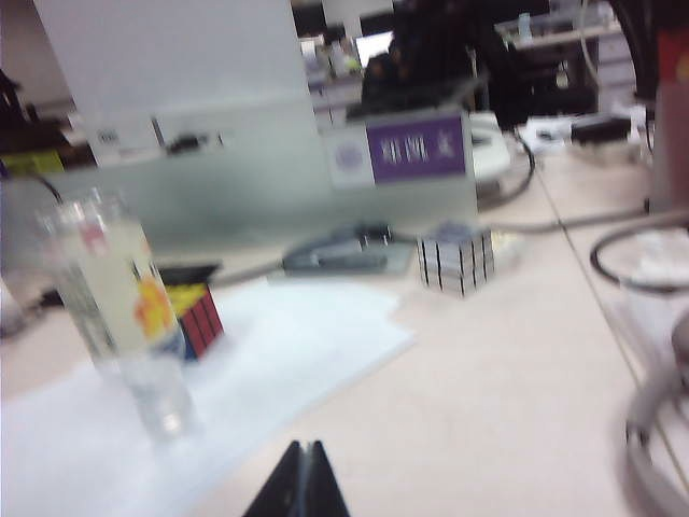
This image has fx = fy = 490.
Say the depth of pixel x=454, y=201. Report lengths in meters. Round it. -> 0.65
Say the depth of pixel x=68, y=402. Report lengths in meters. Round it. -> 0.47
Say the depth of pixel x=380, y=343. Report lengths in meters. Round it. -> 0.46
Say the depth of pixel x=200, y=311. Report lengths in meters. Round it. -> 0.50
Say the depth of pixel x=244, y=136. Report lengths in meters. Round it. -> 0.82
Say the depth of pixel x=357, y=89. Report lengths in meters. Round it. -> 3.60
